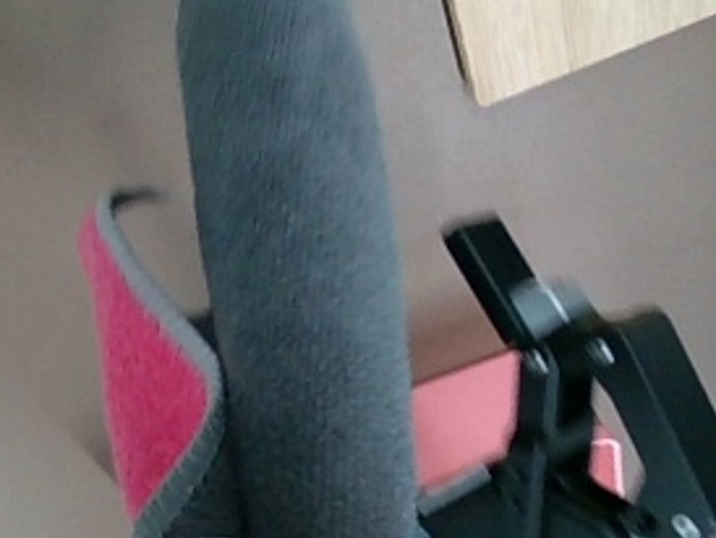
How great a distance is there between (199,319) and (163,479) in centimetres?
3.0

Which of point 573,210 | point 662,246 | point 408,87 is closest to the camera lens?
point 408,87

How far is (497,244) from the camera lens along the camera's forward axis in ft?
0.932

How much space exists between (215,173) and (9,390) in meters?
0.543

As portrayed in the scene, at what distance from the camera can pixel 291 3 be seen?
0.173 meters

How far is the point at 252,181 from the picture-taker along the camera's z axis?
166 mm

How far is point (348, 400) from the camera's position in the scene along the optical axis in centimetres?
15.7

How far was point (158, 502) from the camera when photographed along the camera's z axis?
155 millimetres

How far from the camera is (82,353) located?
654mm

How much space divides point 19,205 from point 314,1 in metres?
0.416

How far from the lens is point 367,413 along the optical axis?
157mm

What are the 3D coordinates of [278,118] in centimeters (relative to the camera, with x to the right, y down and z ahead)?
(-1.3, -2.4, 16.7)

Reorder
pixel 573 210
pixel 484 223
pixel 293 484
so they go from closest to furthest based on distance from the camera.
pixel 293 484
pixel 484 223
pixel 573 210

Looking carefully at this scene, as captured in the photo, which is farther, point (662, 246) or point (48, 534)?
point (48, 534)

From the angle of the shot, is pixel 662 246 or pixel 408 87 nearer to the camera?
pixel 408 87

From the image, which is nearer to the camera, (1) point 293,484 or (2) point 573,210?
(1) point 293,484

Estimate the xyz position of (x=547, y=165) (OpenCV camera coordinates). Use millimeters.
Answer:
(118, -64, 645)

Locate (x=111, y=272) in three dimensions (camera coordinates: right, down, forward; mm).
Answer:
(-46, 1, 188)

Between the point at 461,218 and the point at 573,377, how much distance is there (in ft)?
1.281

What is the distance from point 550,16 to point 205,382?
1.431 ft

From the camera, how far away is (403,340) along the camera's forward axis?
0.170 metres

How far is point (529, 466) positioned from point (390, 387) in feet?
0.424

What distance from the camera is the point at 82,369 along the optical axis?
2.183 ft
